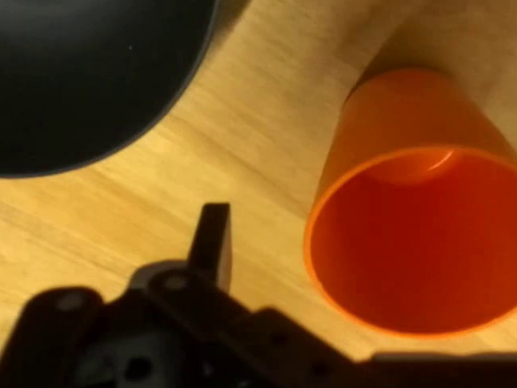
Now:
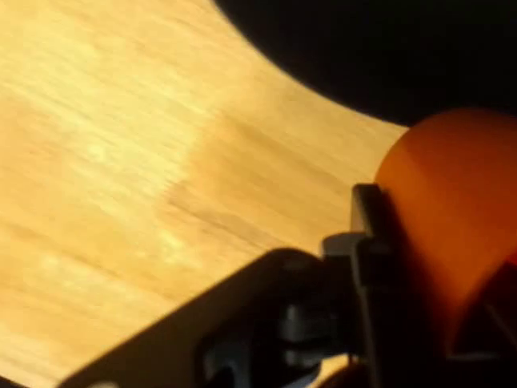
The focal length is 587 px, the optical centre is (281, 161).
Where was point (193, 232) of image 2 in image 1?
out of view
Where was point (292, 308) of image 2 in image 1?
on the gripper
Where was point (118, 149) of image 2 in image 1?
out of view
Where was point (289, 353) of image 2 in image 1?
on the gripper
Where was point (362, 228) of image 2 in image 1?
on the gripper
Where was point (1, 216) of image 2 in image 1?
out of view
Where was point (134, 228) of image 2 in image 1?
out of view
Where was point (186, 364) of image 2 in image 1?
on the gripper
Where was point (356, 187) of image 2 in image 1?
on the gripper
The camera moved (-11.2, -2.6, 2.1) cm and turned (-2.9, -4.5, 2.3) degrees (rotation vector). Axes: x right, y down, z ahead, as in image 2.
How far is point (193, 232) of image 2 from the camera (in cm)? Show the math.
Same point in image 1: out of view, so can't triangulate
Depth by eye: about 29.5 cm
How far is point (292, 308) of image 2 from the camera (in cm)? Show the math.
Same point in image 1: it moves with the camera, so can't triangulate
Depth by eye: about 11.6 cm
